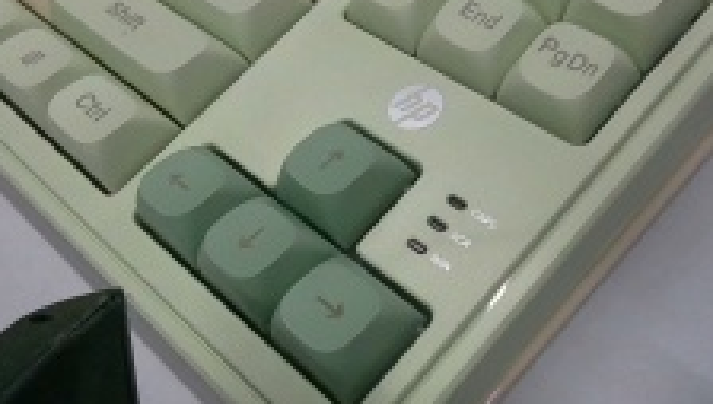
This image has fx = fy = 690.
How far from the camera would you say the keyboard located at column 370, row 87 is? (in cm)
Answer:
13.0cm
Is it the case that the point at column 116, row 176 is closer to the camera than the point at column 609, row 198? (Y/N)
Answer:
N
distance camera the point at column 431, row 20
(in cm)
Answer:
13.1cm
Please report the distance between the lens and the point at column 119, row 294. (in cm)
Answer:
8.6cm
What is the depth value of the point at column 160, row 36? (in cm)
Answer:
14.4cm
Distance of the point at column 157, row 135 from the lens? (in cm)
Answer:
13.6cm
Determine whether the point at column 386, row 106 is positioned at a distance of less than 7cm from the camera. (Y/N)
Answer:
N
